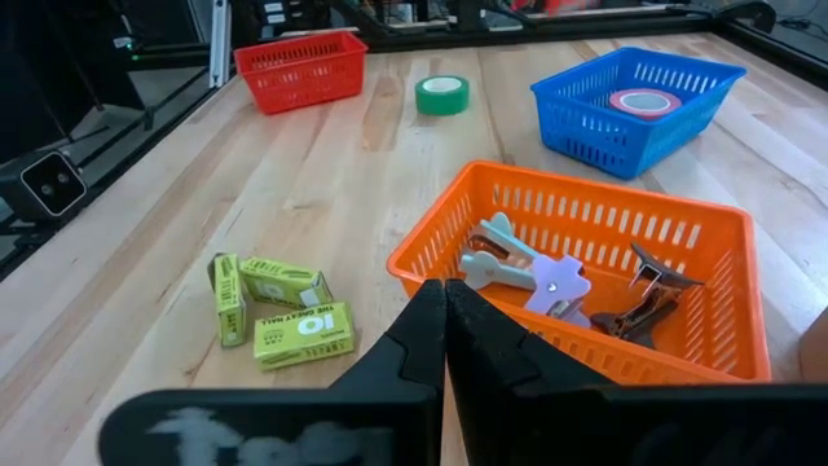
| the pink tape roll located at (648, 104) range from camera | 384mm |
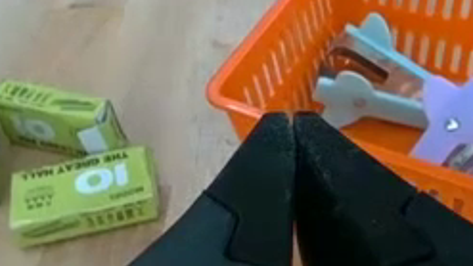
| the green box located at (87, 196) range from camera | 227mm |
